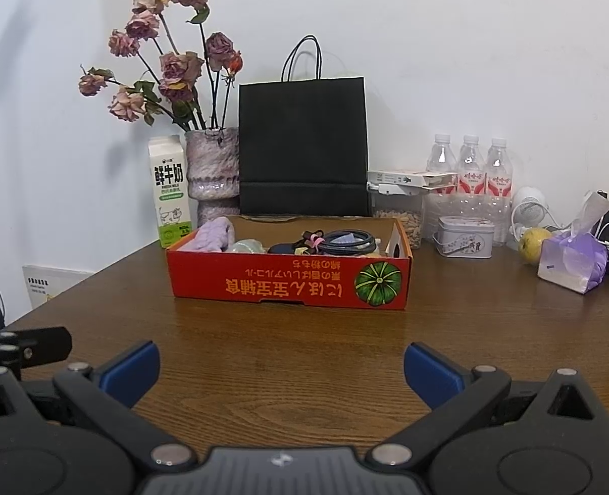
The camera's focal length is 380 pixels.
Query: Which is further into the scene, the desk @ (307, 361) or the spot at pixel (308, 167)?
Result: spot at pixel (308, 167)
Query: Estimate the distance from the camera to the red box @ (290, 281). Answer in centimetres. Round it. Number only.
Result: 49
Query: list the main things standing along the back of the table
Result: milk carton, vase of flowers, black bag, clear containers, water bottles
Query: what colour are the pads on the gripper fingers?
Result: The pads are dark blue.
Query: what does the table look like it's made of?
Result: brown wood or wood veneer
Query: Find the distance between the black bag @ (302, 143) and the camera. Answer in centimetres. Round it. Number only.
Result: 71
